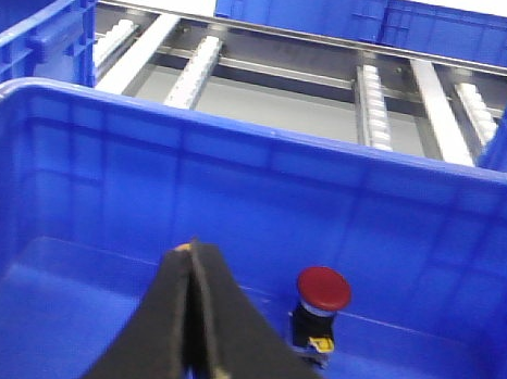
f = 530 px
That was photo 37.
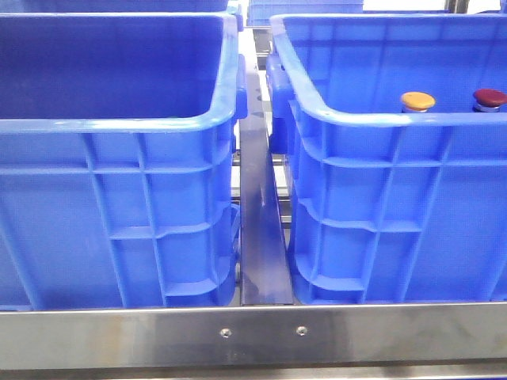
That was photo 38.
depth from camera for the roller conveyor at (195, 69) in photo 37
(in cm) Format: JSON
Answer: {"result_cm": 84.6}
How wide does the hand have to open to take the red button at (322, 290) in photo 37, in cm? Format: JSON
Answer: {"result_cm": 3.7}
